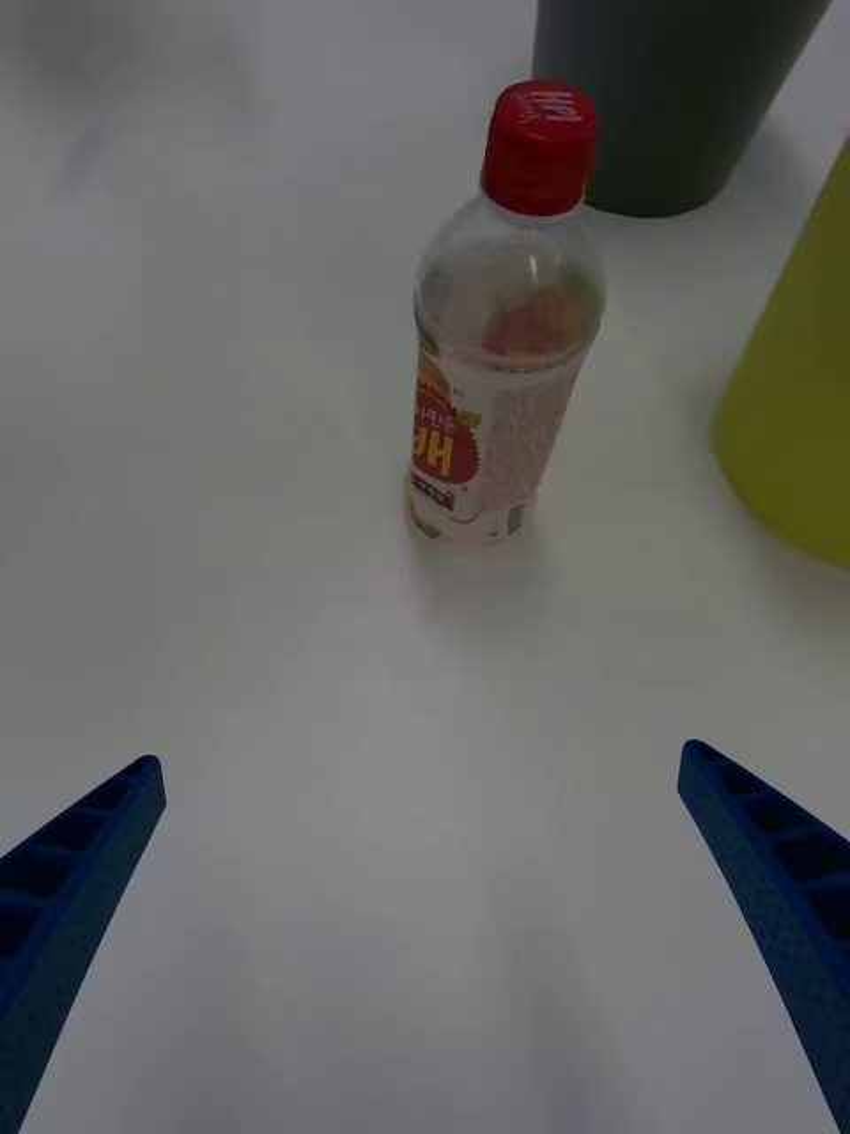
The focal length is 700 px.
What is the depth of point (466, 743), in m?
0.313
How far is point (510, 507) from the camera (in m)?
0.323
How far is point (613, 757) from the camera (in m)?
0.317
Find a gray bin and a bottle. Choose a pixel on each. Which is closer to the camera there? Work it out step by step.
Gray bin: at (673, 89), depth ≈ 41.3 cm
Bottle: at (498, 392), depth ≈ 24.7 cm
Depths: 24.7 < 41.3
Closer to the camera: bottle
